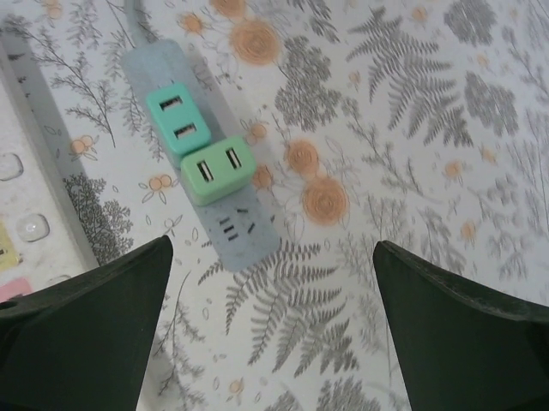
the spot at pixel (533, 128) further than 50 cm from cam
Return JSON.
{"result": false}
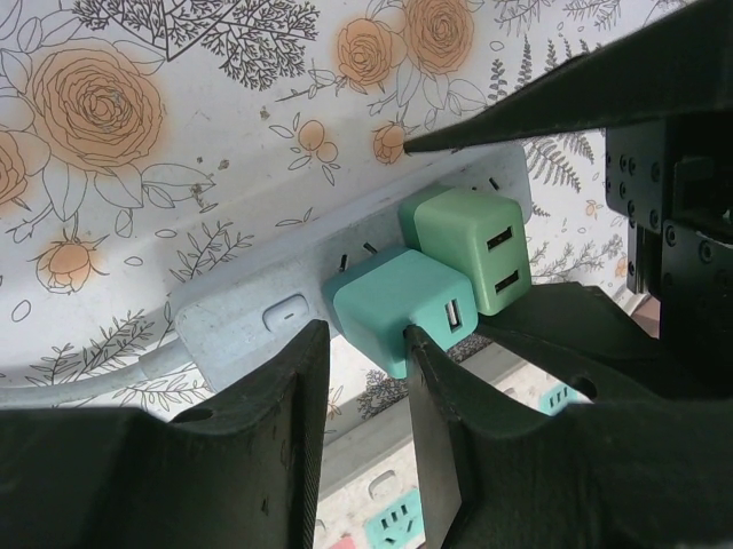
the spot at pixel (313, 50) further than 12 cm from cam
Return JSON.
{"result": true}
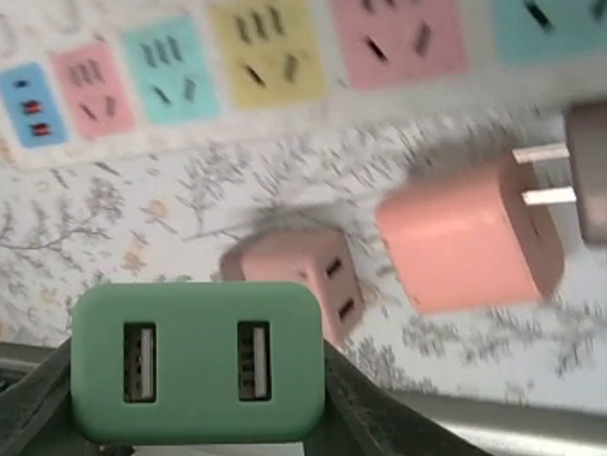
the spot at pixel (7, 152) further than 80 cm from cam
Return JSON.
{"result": false}
